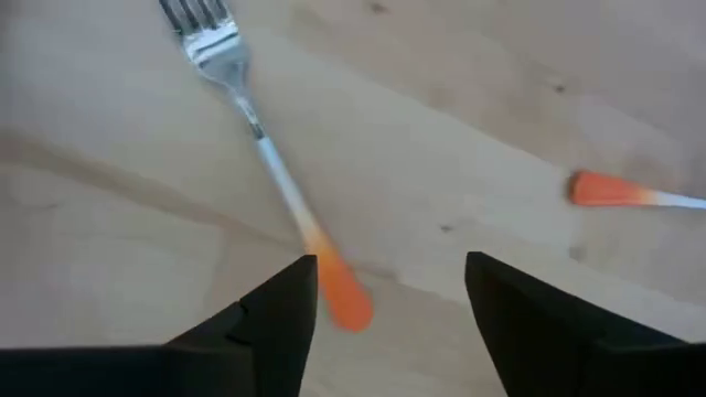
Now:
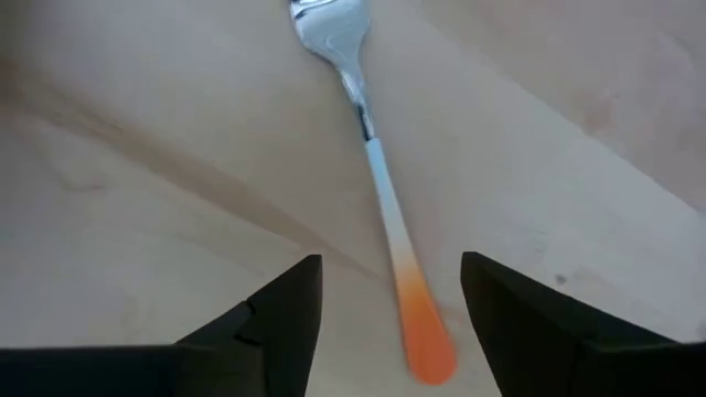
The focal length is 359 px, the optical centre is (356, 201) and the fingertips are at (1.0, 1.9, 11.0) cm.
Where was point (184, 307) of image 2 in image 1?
[132, 295]
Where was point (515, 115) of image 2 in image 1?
[376, 104]
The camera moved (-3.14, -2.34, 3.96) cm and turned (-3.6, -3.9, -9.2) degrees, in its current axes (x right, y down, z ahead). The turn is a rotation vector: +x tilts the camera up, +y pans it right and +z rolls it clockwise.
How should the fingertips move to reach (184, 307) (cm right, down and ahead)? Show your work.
Match in image 1: (132, 295)
Lens distortion: small
Without the rotation = (132, 295) rotated by (3.6, 3.9, 9.2) degrees = (157, 235)
Parallax in y = 235 - 307 = -72 px
Pixels from centre = 235 - 201 = 34 px
Depth = (focal length * move down - pixels from centre * move ahead) / parallax = (359 * (-2.34) - 34 * 3.96) / (-72) = (-840.06 - 134.64) / (-72) = -974.7 / (-72) = 13.5 cm
Right of the camera = (x - centre x) * depth / focal length = (184 - 356) * 13.5 / 359 = -6.5 cm
Down from the camera = (y - centre y) * depth / focal length = (307 - 201) * 13.5 / 359 = 4.0 cm
Offset = (right, down, depth) - fingertips = (-6.5, 4.0, 13.5) - (1.0, 1.9, 11.0) = (-7.5, 2.1, 2.5) cm
Is that point where the fingertips would close? no
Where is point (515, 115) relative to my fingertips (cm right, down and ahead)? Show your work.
Match in image 1: (376, 104)
Lens distortion: small
Without the rotation = (376, 104) rotated by (3.6, 3.9, 9.2) degrees = (419, 85)
Parallax in x = 419 - 515 = -96 px
Pixels from centre = 419 - 356 = 63 px
Depth = (focal length * move right - pixels from centre * move ahead) / parallax = (359 * (-3.14) - 63 * 3.96) / (-96) = (-1127.26 - 249.48) / (-96) = -1376.74 / (-96) = 14.3 cm
Right of the camera = (x - centre x) * depth / focal length = (515 - 356) * 14.3 / 359 = 6.3 cm
Down from the camera = (y - centre y) * depth / focal length = (115 - 201) * 14.3 / 359 = -3.4 cm
Offset = (right, down, depth) - fingertips = (6.3, -3.4, 14.3) - (1.0, 1.9, 11.0) = (5.3, -5.3, 3.3) cm
Is that point where the fingertips would close? no
